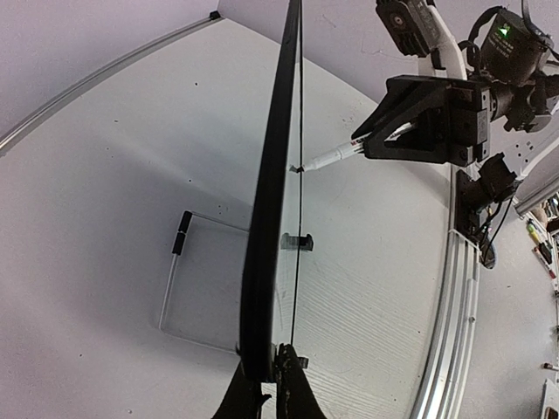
Report the depth value at the spot at <77, 146>. Answer: 14.5 in
Can you tell if the spot at <397, 163> is more than 50 in away from the camera? Answer: No
Where along the depth axis is the spot at <65, 201>, counting from the camera? Answer: 12.7 in
What's the length of the vector from the spot at <382, 272> to the spot at <214, 121>? Answer: 14.1 in
checking depth order, the spot at <355, 271> or the spot at <214, 121> nearer the camera? Answer: The spot at <355, 271>
Checking: how far is the spot at <220, 184> from my camera right now? Answer: 16.3 in
Along the viewing direction, how far away is the spot at <382, 272>? Answer: 16.7 in
What distance is there between the spot at <220, 184> and the spot at <65, 201>? Answer: 8.6 in
